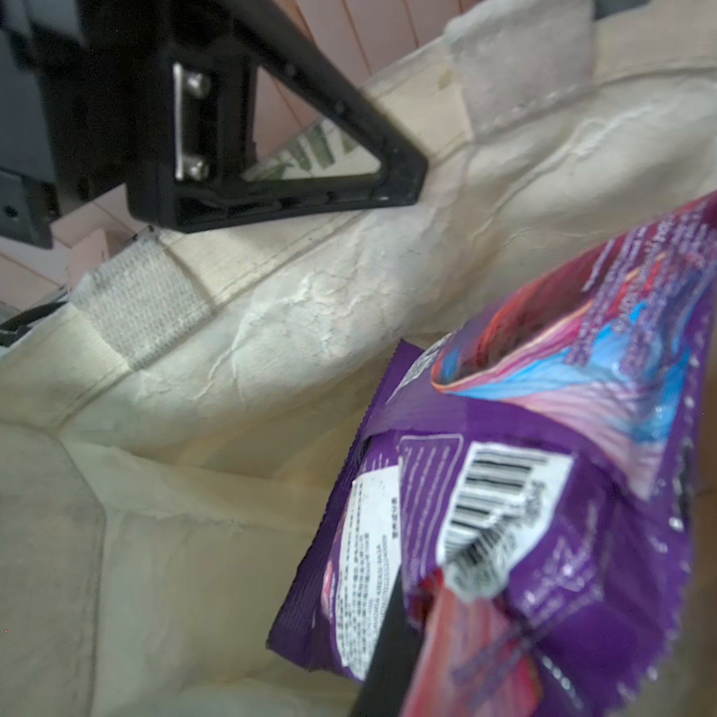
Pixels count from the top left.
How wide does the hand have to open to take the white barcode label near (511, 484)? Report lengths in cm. about 1.6 cm
